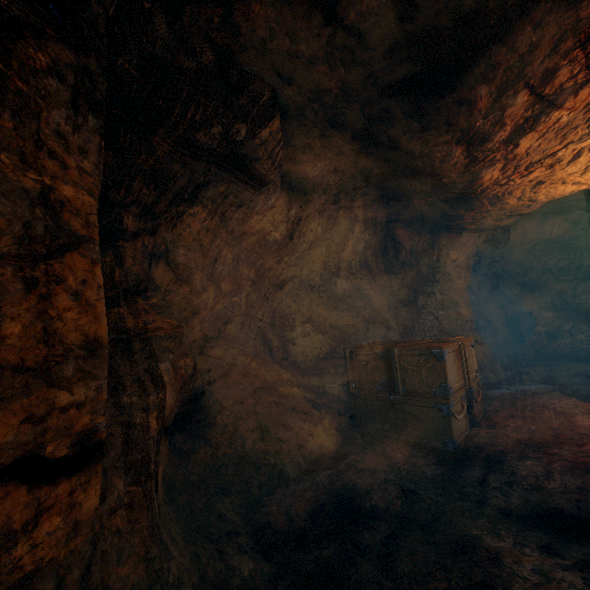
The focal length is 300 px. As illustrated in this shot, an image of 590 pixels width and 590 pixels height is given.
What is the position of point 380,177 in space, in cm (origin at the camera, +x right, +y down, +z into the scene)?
(163, -225, 564)

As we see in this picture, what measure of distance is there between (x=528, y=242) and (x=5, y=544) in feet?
48.0

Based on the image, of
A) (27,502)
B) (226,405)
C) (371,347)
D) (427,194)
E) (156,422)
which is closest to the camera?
(27,502)

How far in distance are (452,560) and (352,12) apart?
516 centimetres

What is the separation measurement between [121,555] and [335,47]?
486cm

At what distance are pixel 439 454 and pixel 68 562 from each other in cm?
508

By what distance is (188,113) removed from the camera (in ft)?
9.68

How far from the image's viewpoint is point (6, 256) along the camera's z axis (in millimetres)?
1342

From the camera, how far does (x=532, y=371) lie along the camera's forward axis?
10086mm

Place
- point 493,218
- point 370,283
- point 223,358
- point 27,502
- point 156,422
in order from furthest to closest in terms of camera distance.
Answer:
point 370,283 → point 493,218 → point 223,358 → point 156,422 → point 27,502

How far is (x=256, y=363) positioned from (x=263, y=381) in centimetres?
38

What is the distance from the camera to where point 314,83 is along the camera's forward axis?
355 centimetres

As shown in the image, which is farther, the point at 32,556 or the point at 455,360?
the point at 455,360

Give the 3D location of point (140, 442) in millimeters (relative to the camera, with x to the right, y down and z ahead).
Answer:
(-1308, 1253, 2498)

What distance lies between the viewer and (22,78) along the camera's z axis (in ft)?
5.04

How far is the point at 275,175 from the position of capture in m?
4.73

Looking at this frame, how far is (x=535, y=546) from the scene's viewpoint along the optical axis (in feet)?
9.09

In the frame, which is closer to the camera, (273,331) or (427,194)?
(427,194)

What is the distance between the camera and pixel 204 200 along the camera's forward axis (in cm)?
426

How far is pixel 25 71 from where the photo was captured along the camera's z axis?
1.55 m

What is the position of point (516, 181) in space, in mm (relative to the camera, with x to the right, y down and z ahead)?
(3881, -1993, 5164)

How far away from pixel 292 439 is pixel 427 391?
99.7 inches

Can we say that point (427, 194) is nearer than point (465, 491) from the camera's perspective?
No
